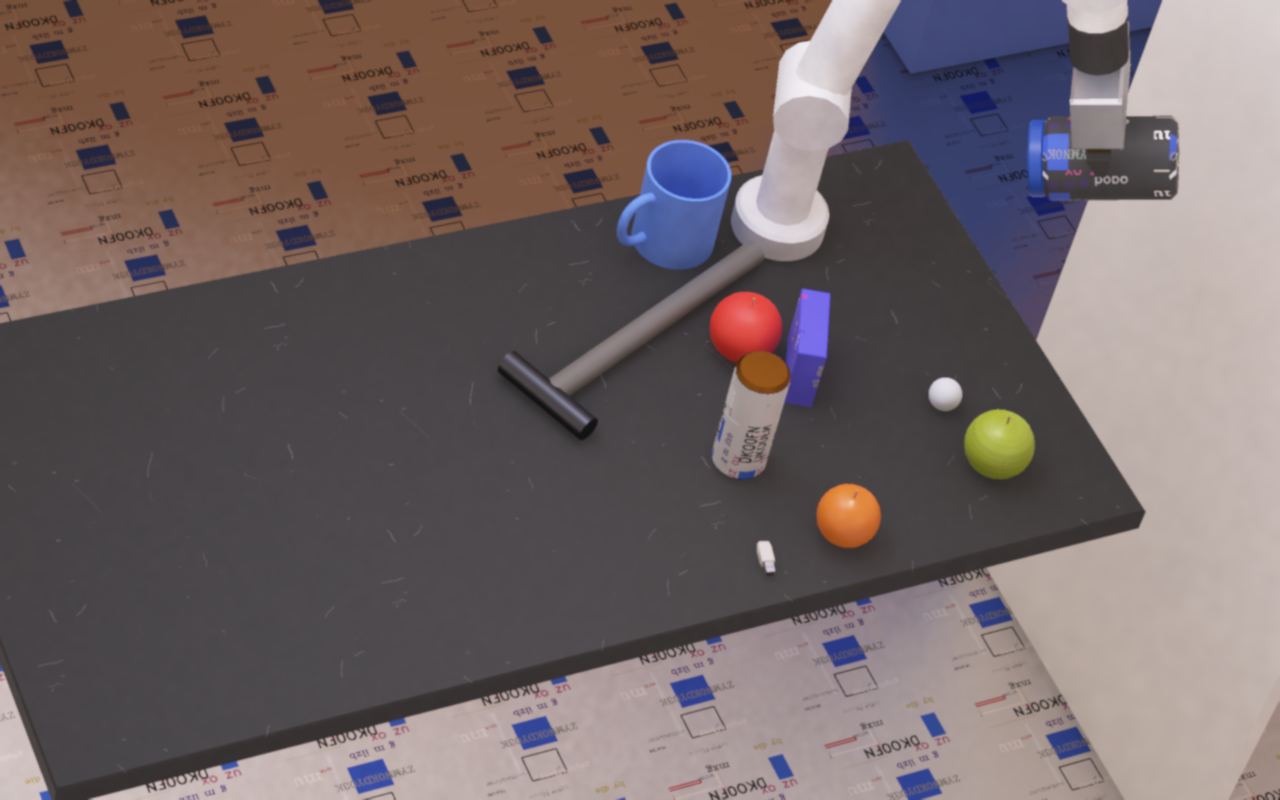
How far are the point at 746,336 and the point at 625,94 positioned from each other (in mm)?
1472

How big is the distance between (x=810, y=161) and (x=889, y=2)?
22.4cm

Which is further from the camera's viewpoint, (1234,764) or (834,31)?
(1234,764)

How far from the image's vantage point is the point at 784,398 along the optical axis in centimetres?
317.6

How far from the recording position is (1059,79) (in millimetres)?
4887

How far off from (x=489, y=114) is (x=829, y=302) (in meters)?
1.422

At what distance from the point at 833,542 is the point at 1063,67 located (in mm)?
1870

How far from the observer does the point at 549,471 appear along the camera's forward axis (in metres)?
3.215

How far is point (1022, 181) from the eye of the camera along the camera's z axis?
15.533 ft

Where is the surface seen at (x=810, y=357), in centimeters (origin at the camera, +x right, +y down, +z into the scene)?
(16.5, -4.1, 326.9)

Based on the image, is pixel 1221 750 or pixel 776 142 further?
pixel 1221 750

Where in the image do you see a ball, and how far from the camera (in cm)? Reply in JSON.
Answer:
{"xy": [945, 394], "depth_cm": 332.4}

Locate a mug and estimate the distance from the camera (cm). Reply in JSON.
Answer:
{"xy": [678, 205], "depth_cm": 334.9}

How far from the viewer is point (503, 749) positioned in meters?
3.959

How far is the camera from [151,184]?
4.462 metres

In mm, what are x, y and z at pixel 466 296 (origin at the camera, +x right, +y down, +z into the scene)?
(-172, -102, 3346)

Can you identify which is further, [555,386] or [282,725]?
[555,386]

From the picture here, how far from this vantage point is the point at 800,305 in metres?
3.312

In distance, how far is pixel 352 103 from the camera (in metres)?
4.622
